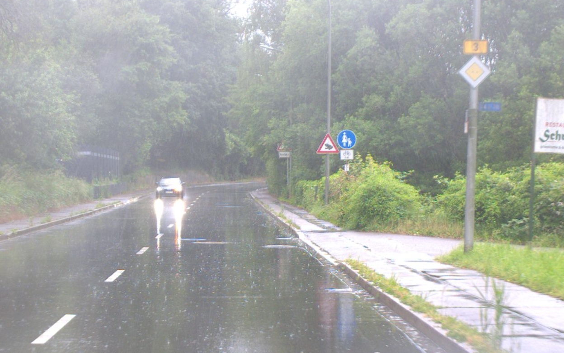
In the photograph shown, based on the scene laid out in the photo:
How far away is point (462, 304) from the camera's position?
58.1 feet

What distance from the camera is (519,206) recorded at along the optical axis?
133 feet

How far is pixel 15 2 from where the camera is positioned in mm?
49780

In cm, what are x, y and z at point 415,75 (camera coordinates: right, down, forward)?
(609, -459, 7108)

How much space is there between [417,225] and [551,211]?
3.59 m

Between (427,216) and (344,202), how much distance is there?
40.8ft

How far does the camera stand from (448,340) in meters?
14.7

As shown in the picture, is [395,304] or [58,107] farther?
[58,107]

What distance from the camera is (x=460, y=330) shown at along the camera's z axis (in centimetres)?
1457

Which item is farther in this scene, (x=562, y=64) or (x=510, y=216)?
(x=562, y=64)

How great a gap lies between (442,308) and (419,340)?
0.80 metres

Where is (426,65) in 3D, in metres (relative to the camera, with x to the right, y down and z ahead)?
(6.63, -5.04, 71.39)

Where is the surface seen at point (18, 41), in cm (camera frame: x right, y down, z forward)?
(-903, -459, 5287)

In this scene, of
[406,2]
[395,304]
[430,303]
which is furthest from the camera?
[406,2]

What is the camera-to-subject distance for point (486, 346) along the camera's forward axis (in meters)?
13.1

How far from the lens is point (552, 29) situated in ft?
219

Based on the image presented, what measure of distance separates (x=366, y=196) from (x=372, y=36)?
3077 centimetres

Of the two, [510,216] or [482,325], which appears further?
[510,216]

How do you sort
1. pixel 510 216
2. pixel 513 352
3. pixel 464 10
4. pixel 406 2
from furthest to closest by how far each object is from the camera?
pixel 406 2, pixel 464 10, pixel 510 216, pixel 513 352

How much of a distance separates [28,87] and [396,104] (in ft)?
61.9

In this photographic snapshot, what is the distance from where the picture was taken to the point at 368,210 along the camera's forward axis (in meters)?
42.8

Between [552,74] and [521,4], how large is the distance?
3.94 metres

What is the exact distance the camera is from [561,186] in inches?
1593
